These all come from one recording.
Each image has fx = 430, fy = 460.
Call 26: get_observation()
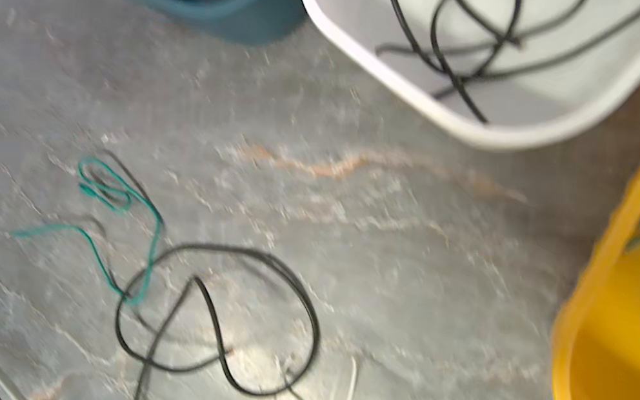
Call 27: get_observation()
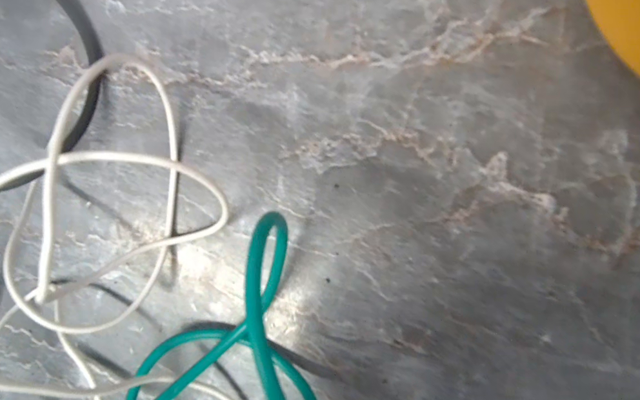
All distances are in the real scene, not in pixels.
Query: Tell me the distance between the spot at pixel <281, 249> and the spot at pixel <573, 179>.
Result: 7.3 centimetres.
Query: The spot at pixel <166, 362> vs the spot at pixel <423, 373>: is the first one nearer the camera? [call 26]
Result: No.
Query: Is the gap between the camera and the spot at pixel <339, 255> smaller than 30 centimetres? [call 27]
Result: Yes.
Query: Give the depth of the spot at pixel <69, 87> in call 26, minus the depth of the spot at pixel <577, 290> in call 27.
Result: 23.5 centimetres.
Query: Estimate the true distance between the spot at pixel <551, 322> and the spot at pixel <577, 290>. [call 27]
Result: 1.0 centimetres.
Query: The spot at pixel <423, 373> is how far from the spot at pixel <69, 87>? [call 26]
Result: 33.1 centimetres.
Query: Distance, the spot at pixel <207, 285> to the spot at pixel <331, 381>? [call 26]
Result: 9.9 centimetres.
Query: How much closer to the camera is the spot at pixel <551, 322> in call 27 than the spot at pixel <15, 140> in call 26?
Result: 24.5 centimetres.
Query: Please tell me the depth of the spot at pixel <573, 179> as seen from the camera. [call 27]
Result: 10.6 centimetres.
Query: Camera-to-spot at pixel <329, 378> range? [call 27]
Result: 12.2 centimetres.
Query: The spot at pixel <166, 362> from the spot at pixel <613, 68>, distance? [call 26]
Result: 30.6 centimetres.
